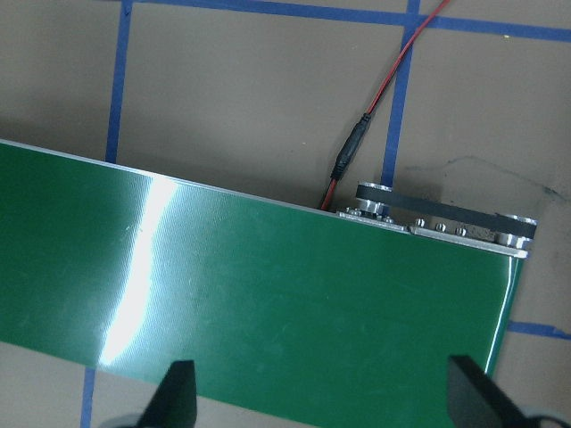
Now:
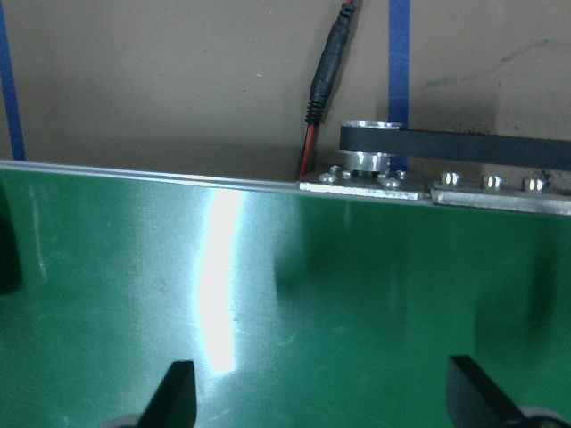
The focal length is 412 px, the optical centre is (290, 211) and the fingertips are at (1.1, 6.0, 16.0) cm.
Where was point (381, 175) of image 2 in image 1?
[378, 215]
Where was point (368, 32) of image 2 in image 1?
[375, 132]
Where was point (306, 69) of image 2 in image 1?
[334, 146]
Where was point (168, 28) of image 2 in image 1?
[247, 102]
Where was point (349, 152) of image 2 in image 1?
[361, 200]
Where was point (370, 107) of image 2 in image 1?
[371, 175]
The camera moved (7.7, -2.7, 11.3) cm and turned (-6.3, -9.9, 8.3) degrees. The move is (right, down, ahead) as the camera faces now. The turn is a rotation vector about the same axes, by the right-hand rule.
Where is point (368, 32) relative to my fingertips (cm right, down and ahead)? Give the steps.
Match in image 1: (375, 132)
Lens distortion: small
Without the rotation = (375, 132) rotated by (6.3, 9.9, -8.3) degrees = (439, 60)
Parallax in x = 439 - 368 = 71 px
Pixels from centre = 439 - 290 = 149 px
Depth = (focal length × move right - pixels from centre × move ahead) / parallax = (412 × 7.7 - 149 × 11.3) / 71 = (3172.4 - 1683.7) / 71 = 1488.7 / 71 = 21.0 cm
Right of the camera = (x - centre x) × depth / focal length = (368 - 290) × 21.0 / 412 = 4.0 cm
Down from the camera = (y - centre y) × depth / focal length = (32 - 211) × 21.0 / 412 = -9.1 cm
Offset = (right, down, depth) - fingertips = (4.0, -9.1, 21.0) - (1.1, 6.0, 16.0) = (2.9, -15.1, 5.0) cm
Is that point where the fingertips would close? no
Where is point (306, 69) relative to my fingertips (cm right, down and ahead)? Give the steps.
Match in image 1: (334, 146)
Lens distortion: small
Without the rotation = (334, 146) rotated by (6.3, 9.9, -8.3) degrees = (396, 84)
Parallax in x = 396 - 306 = 90 px
Pixels from centre = 396 - 290 = 106 px
Depth = (focal length × move right - pixels from centre × move ahead) / parallax = (412 × 7.7 - 106 × 11.3) / 90 = (3172.4 - 1197.8) / 90 = 1974.6 / 90 = 21.9 cm
Right of the camera = (x - centre x) × depth / focal length = (306 - 290) × 21.9 / 412 = 0.9 cm
Down from the camera = (y - centre y) × depth / focal length = (69 - 211) × 21.9 / 412 = -7.5 cm
Offset = (right, down, depth) - fingertips = (0.9, -7.5, 21.9) - (1.1, 6.0, 16.0) = (-0.2, -13.5, 5.9) cm
Is that point where the fingertips would close? no
